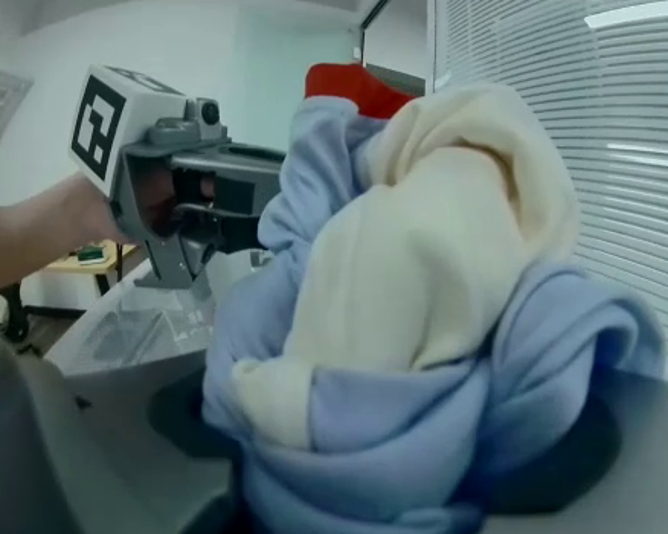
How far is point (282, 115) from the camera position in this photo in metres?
1.228

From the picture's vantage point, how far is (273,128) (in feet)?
4.100

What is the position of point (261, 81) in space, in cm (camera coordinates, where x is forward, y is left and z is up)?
(111.0, 47.4, 109.5)

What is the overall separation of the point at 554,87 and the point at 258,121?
142.4 centimetres

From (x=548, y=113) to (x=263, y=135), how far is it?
1397 mm

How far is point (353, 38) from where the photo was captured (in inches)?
43.53

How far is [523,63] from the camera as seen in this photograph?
31.2 cm

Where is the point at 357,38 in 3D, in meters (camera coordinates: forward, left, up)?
(1.111, -0.118, 1.541)

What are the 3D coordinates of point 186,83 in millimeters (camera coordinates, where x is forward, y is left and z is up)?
(1000, 915, 1035)

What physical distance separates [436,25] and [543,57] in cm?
50.1

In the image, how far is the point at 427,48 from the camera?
0.577 metres

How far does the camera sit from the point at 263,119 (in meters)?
1.210

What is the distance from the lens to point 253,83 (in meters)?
1.102

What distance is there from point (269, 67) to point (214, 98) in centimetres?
38.2

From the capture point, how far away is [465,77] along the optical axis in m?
0.491

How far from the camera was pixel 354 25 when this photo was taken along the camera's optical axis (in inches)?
41.85
